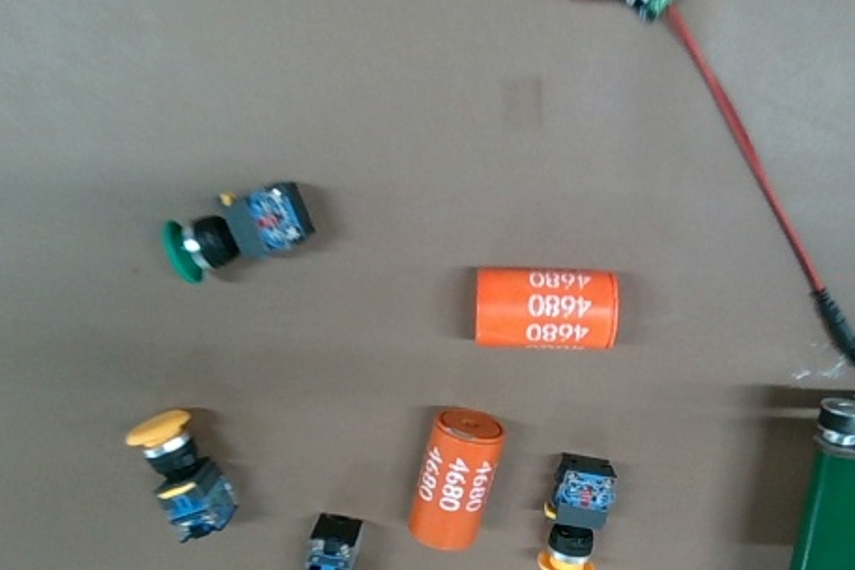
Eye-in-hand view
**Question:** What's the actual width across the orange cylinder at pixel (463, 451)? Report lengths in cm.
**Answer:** It's about 4 cm across.

